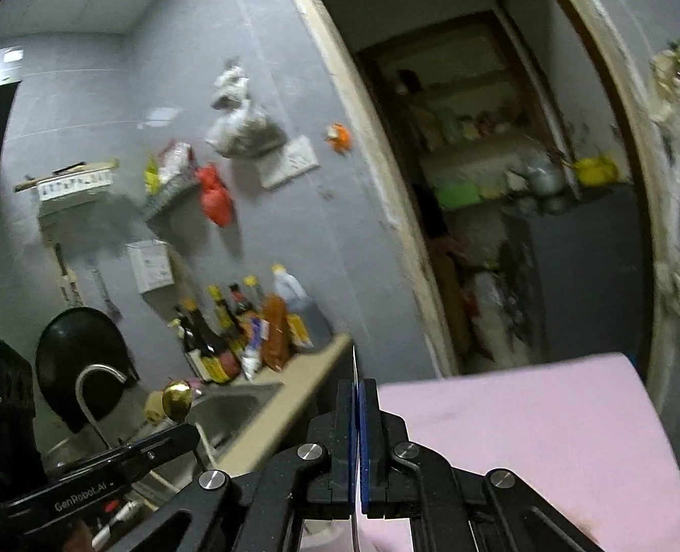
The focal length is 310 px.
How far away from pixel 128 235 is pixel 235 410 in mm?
660

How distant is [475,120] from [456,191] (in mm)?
508

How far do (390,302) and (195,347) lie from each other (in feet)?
1.910

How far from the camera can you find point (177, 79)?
83.2 centimetres

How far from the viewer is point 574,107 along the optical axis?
1.023 meters

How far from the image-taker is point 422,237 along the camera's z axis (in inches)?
31.28

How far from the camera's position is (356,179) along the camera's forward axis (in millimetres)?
742

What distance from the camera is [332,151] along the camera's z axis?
73.9 centimetres

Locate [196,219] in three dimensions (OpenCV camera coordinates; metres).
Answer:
(-0.480, -0.200, 0.966)

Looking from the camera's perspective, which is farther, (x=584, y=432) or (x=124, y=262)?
(x=124, y=262)

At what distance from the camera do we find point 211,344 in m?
0.818

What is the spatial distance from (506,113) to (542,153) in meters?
0.331

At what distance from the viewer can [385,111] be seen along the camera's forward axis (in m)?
1.796

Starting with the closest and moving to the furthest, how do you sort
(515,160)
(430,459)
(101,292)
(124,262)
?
(430,459) → (101,292) → (124,262) → (515,160)

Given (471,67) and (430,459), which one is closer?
(430,459)

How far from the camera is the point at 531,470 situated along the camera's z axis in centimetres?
25.9

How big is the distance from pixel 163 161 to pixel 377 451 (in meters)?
1.068

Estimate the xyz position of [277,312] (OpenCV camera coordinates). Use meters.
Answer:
(-0.165, 0.093, 0.805)

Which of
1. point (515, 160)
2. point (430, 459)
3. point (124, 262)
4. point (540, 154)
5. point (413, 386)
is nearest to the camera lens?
point (430, 459)

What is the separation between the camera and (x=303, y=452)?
75 millimetres

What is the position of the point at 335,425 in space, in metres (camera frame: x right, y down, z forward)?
(-0.002, 0.047, 0.091)

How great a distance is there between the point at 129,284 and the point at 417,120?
1794 mm

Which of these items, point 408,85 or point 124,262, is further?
point 408,85
